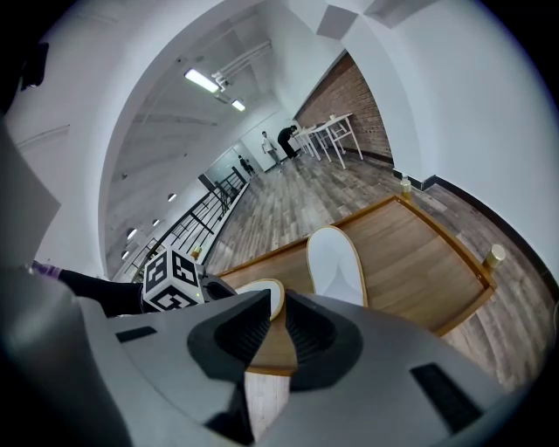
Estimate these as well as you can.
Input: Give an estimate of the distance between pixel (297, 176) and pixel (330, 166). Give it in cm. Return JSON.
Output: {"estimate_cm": 87}
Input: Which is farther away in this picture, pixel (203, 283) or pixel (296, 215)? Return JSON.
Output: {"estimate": "pixel (296, 215)"}
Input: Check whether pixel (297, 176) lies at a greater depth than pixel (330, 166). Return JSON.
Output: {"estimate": true}
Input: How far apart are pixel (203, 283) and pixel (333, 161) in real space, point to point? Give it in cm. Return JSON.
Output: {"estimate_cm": 293}
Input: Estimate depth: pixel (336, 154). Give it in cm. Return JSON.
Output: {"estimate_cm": 266}
